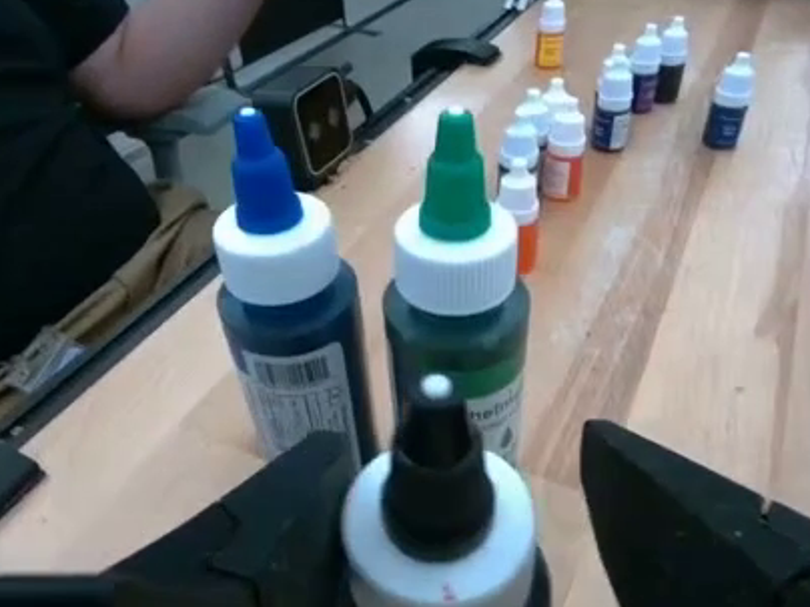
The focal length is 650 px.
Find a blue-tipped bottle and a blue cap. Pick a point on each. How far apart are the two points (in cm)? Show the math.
Blue-tipped bottle: pixel (289, 291), depth ≈ 14.6 cm
Blue cap: pixel (267, 209), depth ≈ 13.9 cm
Difference across the image ≈ 1.8 cm
Depth difference = 14.6 - 13.9 = 0.7 cm
Total distance = √(difference across the image² + depth difference²) = √(1.8² + 0.7²) = 1.9 cm
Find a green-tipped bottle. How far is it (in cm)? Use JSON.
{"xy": [458, 303], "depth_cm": 13.9}
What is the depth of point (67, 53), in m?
0.698
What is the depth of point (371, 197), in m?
0.338
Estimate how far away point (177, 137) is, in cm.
79.4
